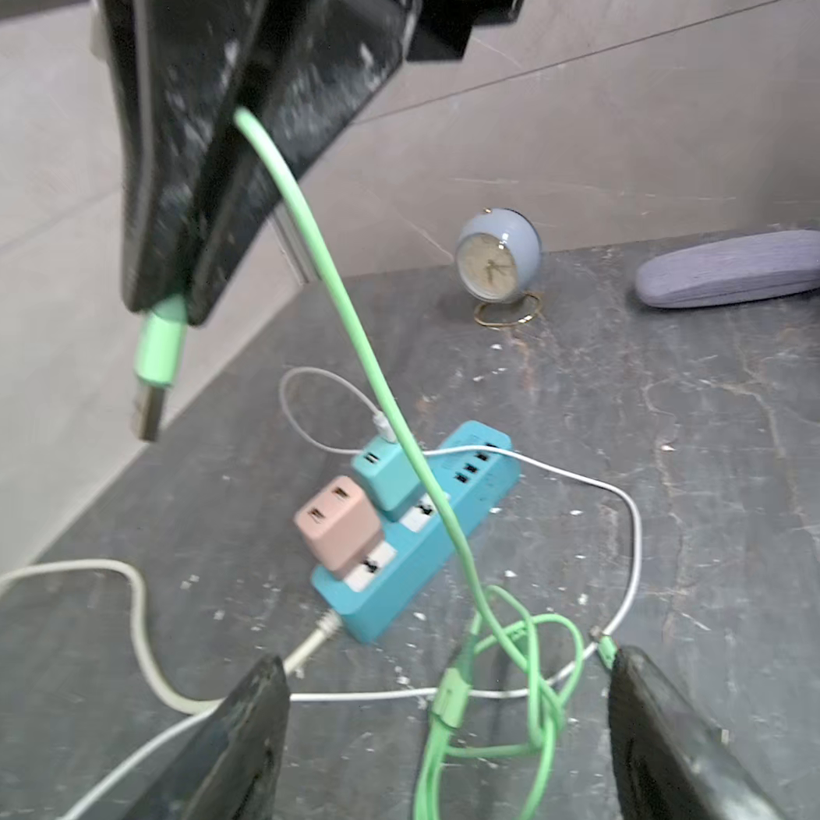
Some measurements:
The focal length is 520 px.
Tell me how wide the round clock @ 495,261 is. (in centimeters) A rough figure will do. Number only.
9

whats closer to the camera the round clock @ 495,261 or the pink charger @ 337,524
pink charger

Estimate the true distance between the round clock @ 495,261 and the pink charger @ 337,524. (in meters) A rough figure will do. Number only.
0.32

